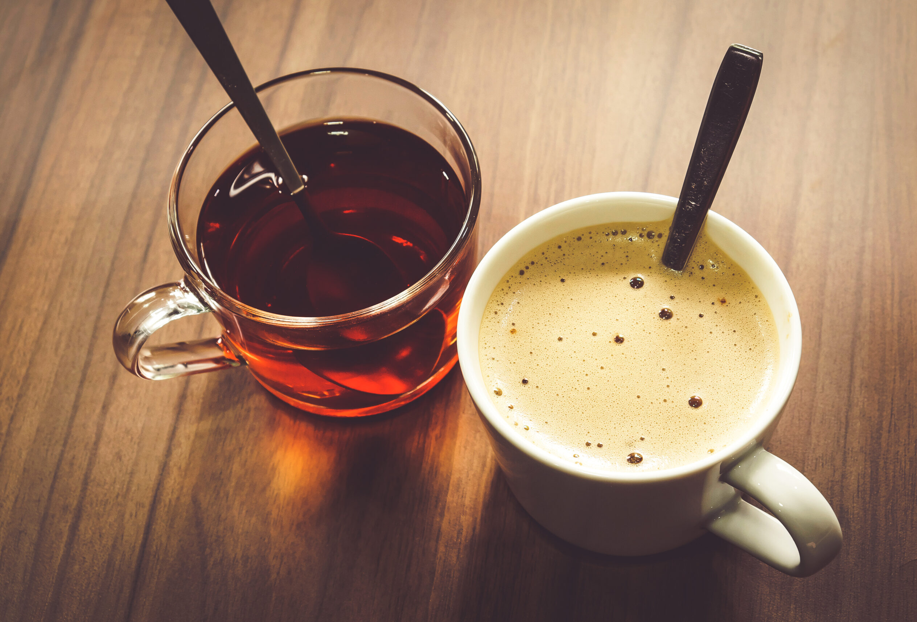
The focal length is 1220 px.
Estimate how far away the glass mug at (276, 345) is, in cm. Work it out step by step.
Opposite edges: (115, 322), (457, 319)
Physical size ≈ 9.9 cm
Size in pixels = √((457 - 115)² + (322 - 319)²) = 342 px
Distance from the camera = focal length × physical size / size in pixels = 1220 × 9.9 / 342 = 35.3 cm
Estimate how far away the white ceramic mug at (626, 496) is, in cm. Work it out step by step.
Opposite edges: (456, 349), (800, 349)
Physical size ≈ 8.8 cm
Size in pixels = 800 - 456 = 344 px
Distance from the camera = focal length × physical size / size in pixels = 1220 × 8.8 / 344 = 31.2 cm
